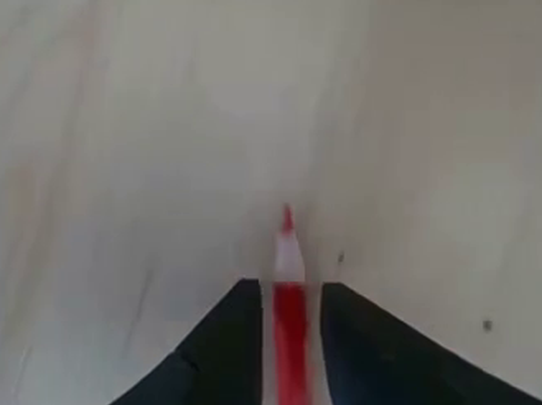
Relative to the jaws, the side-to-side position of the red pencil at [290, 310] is 1 millimeter left.
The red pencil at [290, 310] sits 106 millimeters from the camera.
